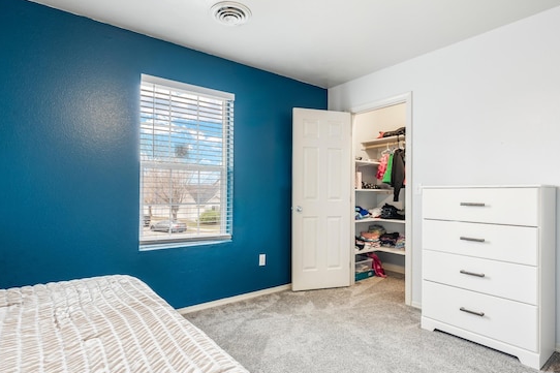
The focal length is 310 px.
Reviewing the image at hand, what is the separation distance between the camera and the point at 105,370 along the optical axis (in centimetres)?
82

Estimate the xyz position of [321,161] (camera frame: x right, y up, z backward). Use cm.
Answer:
(47, 28, -356)

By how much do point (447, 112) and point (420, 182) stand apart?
676 mm

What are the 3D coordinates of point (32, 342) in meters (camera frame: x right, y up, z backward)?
(-0.81, -0.51, -0.98)

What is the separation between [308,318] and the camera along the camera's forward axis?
2.66m

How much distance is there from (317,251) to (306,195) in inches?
25.2

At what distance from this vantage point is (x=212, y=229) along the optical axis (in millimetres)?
3044

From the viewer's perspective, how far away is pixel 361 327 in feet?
8.24

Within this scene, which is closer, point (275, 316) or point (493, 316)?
point (493, 316)

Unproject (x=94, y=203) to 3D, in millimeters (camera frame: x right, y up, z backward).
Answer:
(-1426, -129, -2344)

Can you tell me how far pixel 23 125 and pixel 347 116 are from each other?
9.96ft

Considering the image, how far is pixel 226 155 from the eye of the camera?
3.13 metres

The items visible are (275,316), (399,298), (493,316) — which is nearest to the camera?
(493,316)

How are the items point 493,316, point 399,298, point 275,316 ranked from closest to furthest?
point 493,316, point 275,316, point 399,298

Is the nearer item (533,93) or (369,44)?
(533,93)

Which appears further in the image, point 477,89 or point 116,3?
point 477,89

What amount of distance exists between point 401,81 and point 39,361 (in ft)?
11.3

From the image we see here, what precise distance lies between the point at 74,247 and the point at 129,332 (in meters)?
1.57

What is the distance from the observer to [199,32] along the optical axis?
2.59m

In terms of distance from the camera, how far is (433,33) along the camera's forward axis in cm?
267

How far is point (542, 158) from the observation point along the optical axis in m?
2.34

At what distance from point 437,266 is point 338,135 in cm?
178

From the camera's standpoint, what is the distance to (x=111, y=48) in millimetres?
2461
